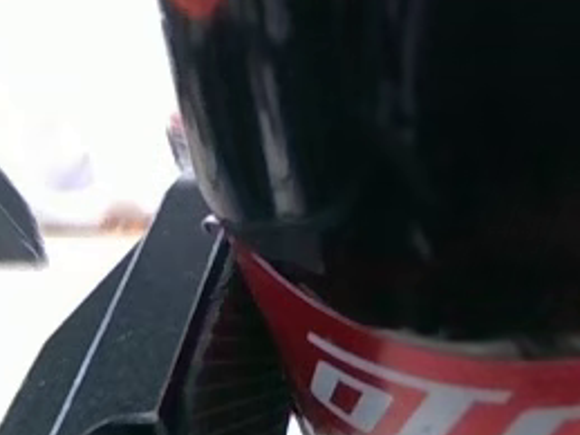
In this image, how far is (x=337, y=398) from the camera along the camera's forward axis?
64 mm

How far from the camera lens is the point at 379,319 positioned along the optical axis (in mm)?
57

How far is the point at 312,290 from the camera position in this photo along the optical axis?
59 mm

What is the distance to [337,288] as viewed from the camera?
57 mm

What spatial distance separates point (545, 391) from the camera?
0.055m

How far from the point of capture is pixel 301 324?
0.062m

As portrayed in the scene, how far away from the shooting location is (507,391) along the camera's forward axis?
5.5 centimetres

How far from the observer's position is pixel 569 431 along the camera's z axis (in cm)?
5.6
